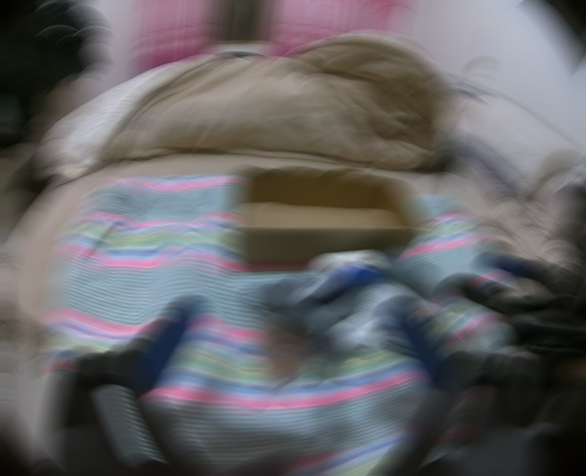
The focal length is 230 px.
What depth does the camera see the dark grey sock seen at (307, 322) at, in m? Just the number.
0.188
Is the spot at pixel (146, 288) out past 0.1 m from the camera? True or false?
True.
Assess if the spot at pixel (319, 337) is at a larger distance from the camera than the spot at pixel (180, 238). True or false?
False.
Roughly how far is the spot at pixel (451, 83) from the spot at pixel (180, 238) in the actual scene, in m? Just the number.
2.404
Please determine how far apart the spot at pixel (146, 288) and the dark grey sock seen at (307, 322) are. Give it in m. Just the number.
0.206
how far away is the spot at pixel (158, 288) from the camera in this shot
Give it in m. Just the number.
0.231
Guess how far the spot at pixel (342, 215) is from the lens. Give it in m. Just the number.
0.364
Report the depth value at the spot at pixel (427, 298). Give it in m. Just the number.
0.233
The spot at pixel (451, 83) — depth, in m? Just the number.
1.304
